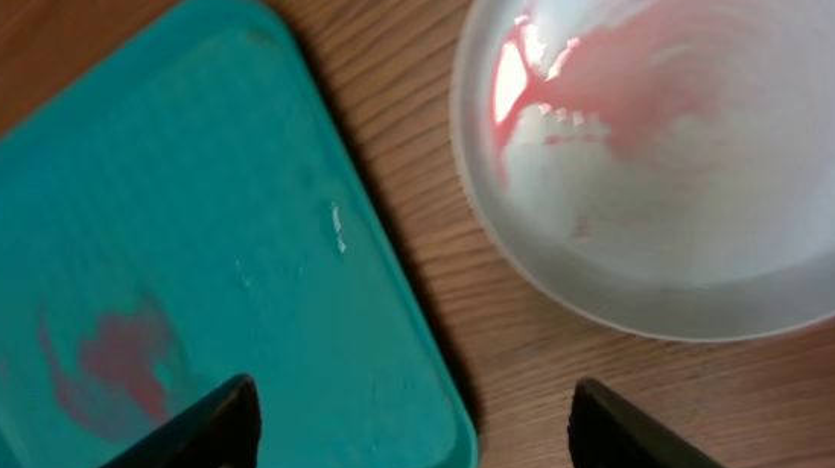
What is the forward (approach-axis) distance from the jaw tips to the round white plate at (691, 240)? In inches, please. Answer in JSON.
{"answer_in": 4.6}

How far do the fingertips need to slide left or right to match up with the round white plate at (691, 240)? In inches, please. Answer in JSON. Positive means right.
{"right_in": 4.7}

